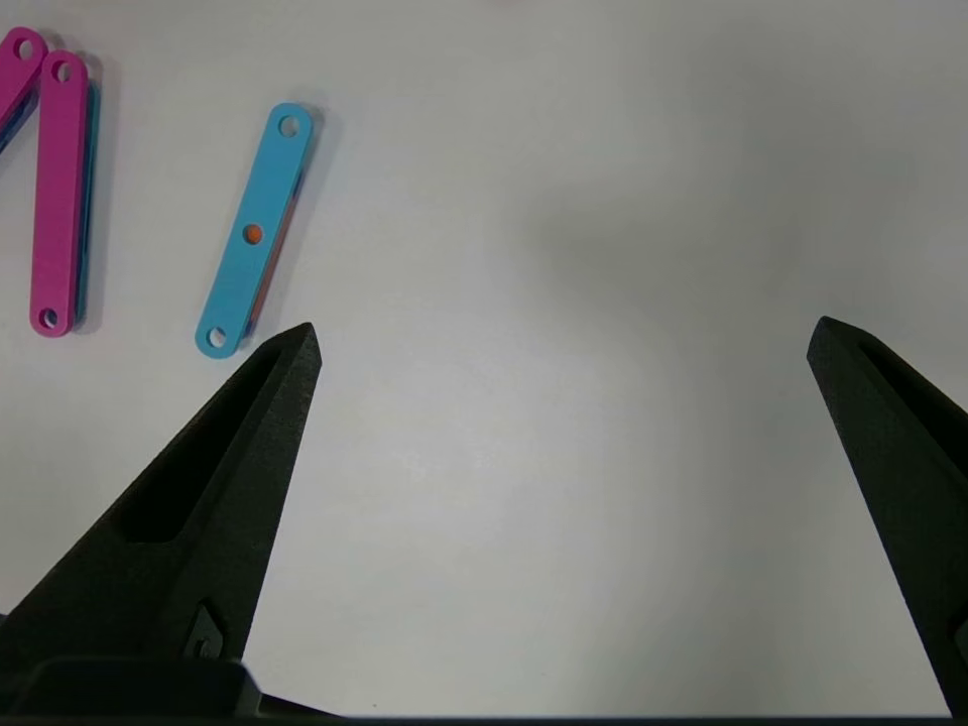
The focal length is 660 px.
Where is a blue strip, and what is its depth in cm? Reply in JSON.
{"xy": [282, 149], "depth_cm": 28.8}
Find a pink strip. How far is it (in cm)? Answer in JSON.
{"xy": [5, 82], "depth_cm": 29.4}
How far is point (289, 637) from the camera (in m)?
0.327
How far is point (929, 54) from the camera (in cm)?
27.5
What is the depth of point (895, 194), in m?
0.282
